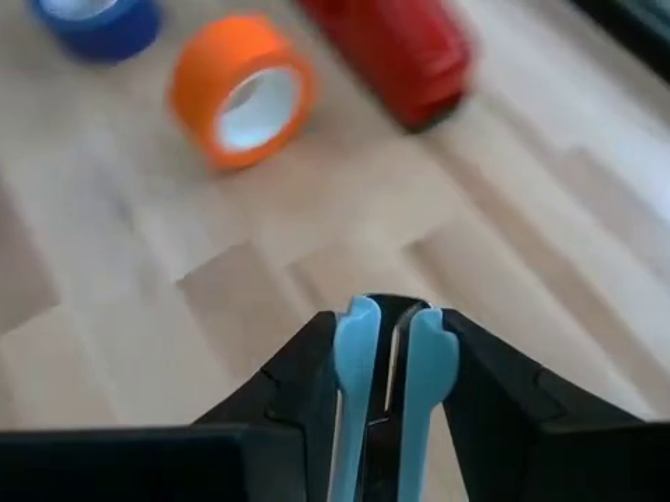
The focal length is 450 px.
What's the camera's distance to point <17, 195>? Point <17, 195> sits about 21.9 cm away.
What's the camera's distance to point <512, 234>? Point <512, 234> sits about 21.2 cm away.
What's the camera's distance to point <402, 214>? Point <402, 214> sits about 21.6 cm away.
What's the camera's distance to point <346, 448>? Point <346, 448> sits about 9.4 cm away.
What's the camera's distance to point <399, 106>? Point <399, 106> sits about 22.2 cm away.
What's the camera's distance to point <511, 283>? Point <511, 283> sits about 20.3 cm away.
